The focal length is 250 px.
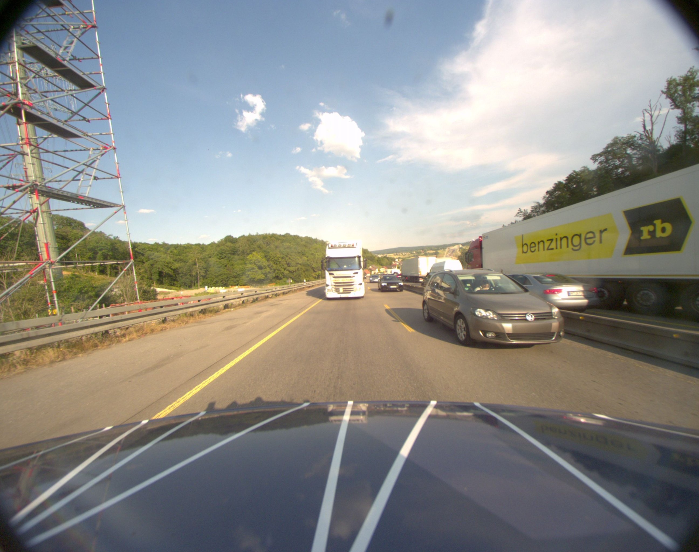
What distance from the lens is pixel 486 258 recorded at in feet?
52.2

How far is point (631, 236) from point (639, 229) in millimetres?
312

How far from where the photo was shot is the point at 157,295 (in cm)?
6037

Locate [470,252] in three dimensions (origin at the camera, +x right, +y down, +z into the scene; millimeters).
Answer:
(8928, -1981, 18324)

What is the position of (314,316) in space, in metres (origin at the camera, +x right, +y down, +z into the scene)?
(-1.51, 1.57, 10.26)

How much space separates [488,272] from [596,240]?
7.22 meters

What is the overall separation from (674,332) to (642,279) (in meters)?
2.04

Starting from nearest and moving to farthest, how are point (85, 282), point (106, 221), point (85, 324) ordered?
point (85, 324) < point (106, 221) < point (85, 282)

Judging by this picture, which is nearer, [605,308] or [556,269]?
[605,308]

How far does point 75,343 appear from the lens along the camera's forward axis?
5.35 metres

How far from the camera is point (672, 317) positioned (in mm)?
7491

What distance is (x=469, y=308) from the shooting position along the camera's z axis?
18.1 ft

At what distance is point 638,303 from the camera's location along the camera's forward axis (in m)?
7.54

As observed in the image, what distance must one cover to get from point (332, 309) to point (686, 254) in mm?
11369

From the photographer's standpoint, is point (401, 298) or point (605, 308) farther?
point (401, 298)

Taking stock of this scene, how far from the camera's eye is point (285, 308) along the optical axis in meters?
12.9

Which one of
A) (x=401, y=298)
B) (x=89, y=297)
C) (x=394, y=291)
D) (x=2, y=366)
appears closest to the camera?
(x=2, y=366)

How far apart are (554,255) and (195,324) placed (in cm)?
1484

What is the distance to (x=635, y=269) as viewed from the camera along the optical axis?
24.5 feet

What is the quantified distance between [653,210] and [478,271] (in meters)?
10.4

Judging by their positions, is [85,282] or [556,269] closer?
[556,269]

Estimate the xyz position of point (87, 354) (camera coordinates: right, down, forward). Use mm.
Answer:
(-6057, 1748, 5646)

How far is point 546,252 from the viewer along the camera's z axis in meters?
10.9
